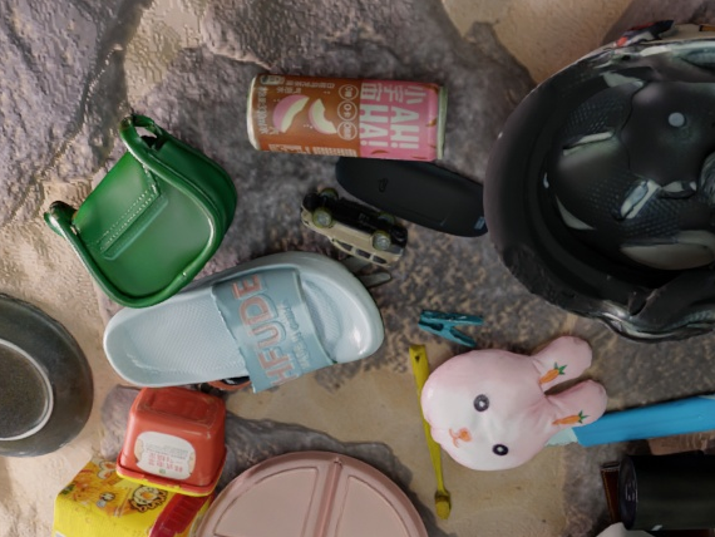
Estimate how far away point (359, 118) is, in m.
0.843
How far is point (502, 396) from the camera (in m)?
0.990
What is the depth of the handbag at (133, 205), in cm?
92.3
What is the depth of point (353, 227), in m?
0.915
